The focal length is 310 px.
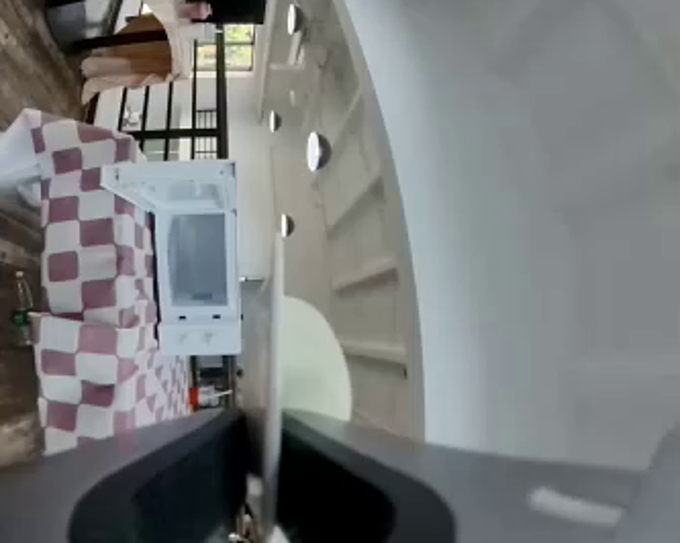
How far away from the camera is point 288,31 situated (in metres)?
4.405

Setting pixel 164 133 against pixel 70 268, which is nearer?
pixel 70 268

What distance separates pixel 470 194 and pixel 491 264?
0.554 metres

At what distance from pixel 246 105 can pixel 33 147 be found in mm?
6185

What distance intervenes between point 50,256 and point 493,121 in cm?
336.7

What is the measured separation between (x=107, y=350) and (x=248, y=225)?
222.14 inches

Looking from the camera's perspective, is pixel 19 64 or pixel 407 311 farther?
pixel 407 311

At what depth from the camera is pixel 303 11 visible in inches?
162.11

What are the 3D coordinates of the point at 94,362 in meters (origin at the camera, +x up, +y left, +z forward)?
(-0.209, 0.507, 0.506)

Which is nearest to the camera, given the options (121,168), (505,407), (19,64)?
(121,168)

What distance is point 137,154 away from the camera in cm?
62.0

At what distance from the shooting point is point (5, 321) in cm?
79.4

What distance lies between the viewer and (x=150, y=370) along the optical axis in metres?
0.715

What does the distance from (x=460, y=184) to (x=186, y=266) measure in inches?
87.99

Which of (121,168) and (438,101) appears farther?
(438,101)

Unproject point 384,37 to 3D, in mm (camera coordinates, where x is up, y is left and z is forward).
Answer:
(2135, -542, 2523)

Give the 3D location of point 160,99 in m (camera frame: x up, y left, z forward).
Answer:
(1.462, 1.406, 2.019)

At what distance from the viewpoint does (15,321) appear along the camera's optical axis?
842 millimetres

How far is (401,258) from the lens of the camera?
7.369ft

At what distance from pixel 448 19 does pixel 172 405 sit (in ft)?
13.899

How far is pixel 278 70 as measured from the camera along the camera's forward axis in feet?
16.063

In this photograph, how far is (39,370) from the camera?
0.454m

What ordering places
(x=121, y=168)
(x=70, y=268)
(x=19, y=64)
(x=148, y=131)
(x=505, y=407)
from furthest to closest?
(x=505, y=407)
(x=148, y=131)
(x=19, y=64)
(x=70, y=268)
(x=121, y=168)
